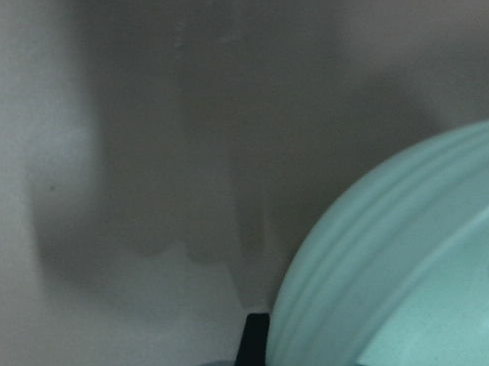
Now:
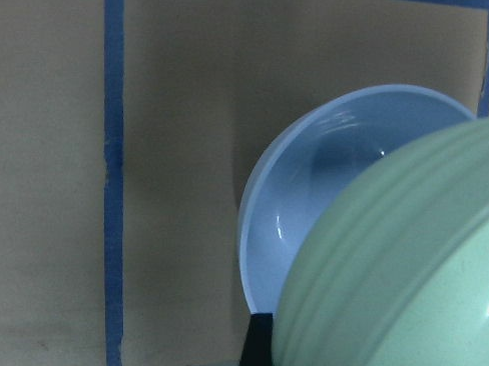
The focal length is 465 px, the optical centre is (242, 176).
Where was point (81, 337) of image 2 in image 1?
out of view
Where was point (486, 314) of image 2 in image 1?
moved
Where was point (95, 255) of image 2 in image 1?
out of view
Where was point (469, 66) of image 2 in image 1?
out of view
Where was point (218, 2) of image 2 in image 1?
out of view
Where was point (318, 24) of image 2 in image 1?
out of view
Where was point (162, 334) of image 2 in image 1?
out of view
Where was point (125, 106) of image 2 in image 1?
out of view
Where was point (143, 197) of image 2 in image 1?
out of view
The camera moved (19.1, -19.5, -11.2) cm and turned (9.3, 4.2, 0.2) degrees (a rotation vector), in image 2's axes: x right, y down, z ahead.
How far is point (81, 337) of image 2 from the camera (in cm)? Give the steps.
In image 1: out of view, so can't triangulate
Depth ≈ 26.6 cm
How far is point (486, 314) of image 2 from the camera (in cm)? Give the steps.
In image 1: it moved, so can't triangulate
Depth ≈ 16.6 cm
